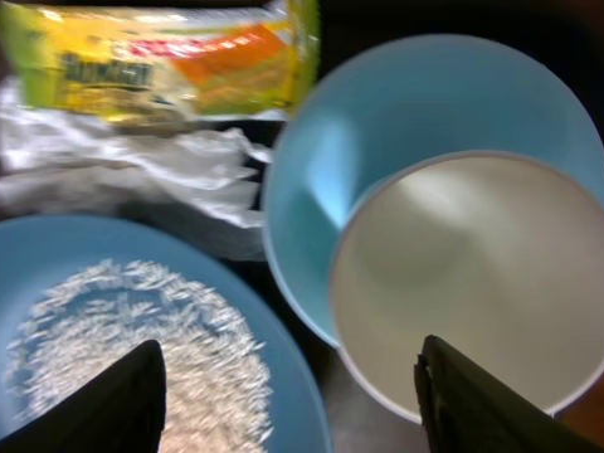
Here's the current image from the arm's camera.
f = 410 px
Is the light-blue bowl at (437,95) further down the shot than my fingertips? No.
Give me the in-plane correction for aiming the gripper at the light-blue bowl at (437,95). The move is 5.6 centimetres right and 5.2 centimetres up.
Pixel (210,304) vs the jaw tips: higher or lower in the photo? In the photo, pixel (210,304) appears higher than the jaw tips.
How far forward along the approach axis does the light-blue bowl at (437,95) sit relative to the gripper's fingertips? 8.5 centimetres or so.
